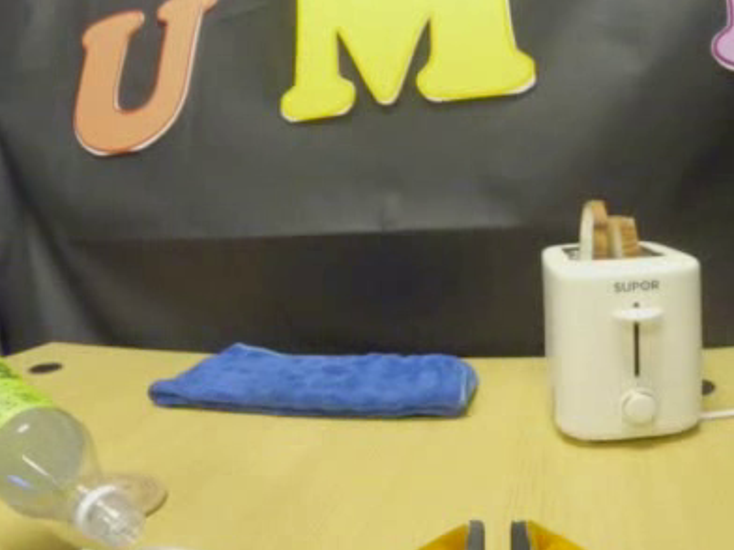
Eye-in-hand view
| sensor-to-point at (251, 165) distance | 0.820 m |
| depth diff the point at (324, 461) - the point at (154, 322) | -0.445 m |
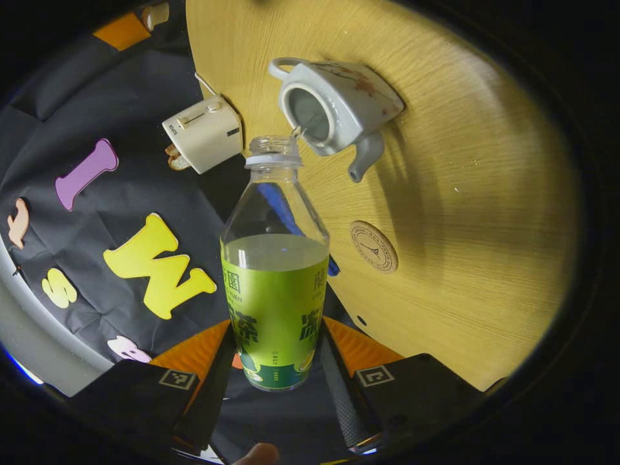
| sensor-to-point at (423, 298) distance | 0.259 m |
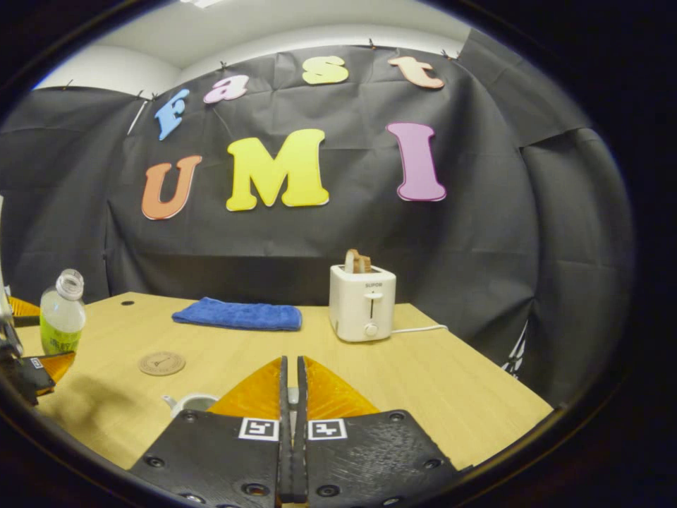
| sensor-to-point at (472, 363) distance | 0.321 m |
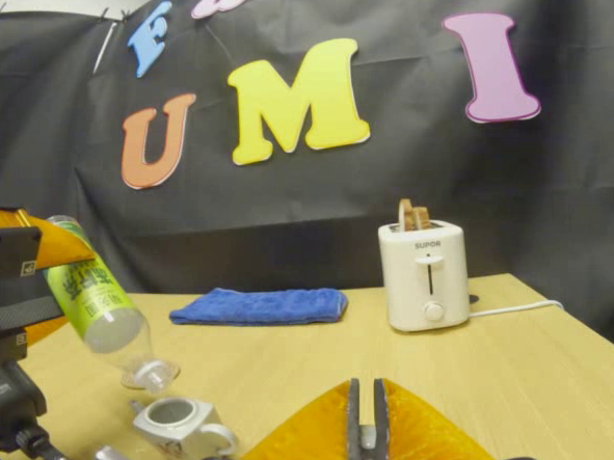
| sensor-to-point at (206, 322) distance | 0.601 m |
